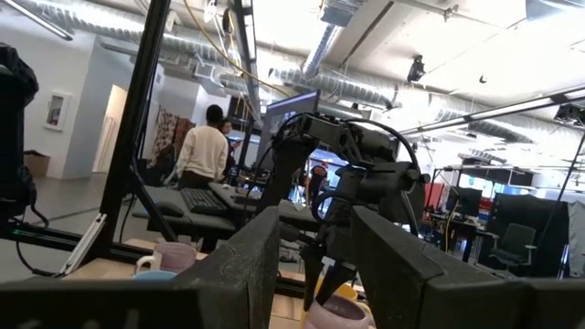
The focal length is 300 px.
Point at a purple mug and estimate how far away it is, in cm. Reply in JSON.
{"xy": [174, 257], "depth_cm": 59.3}
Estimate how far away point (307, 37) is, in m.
3.906
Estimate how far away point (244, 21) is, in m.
2.625
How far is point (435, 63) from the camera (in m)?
3.818
